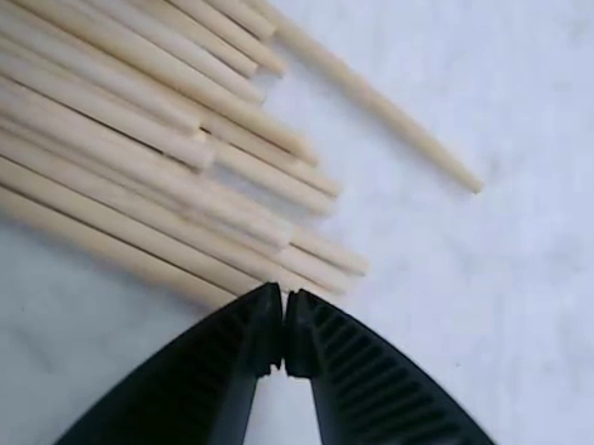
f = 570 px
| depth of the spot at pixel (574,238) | 15.1 cm |
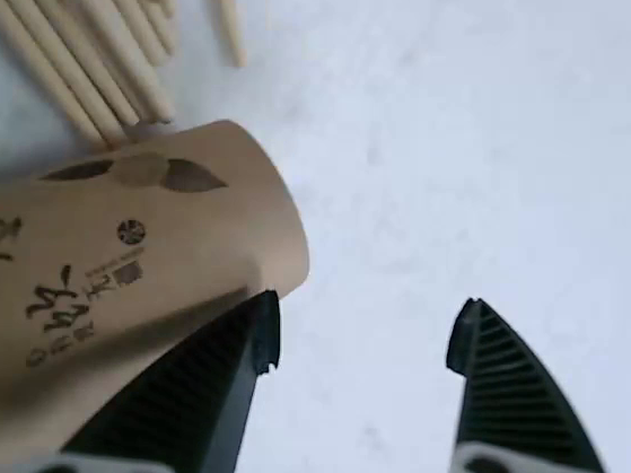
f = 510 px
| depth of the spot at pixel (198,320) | 12.0 cm |
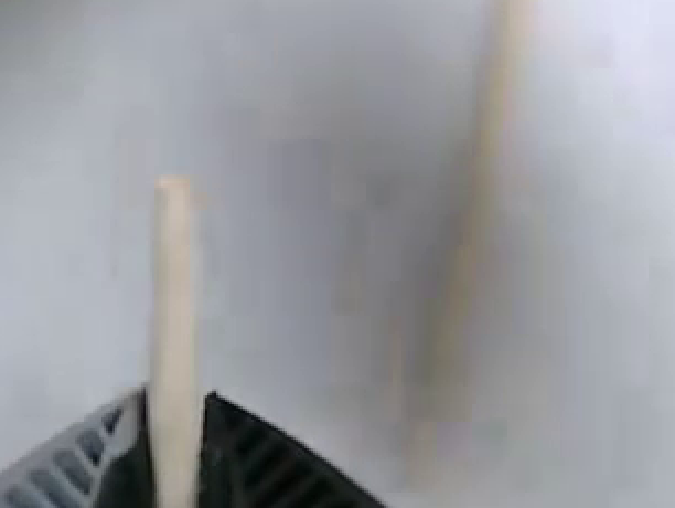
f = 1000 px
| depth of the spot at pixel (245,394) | 24.0 cm |
